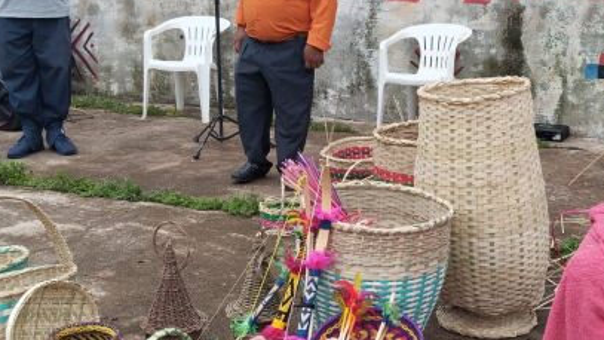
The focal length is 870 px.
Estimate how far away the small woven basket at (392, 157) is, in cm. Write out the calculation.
Endpoints: (401, 121), (401, 184)
Real size ≈ 28.2 cm
Size in the image = 184 - 121 = 63 px
Depth = focal length × real size / size in the image = 870 × 28.2 / 63 = 389.4 cm
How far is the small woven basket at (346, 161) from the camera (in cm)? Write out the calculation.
Endpoints: (321, 157), (372, 157)
Real size ≈ 25.6 cm
Size in the image = 372 - 321 = 51 px
Depth = focal length × real size / size in the image = 870 × 25.6 / 51 = 436.7 cm
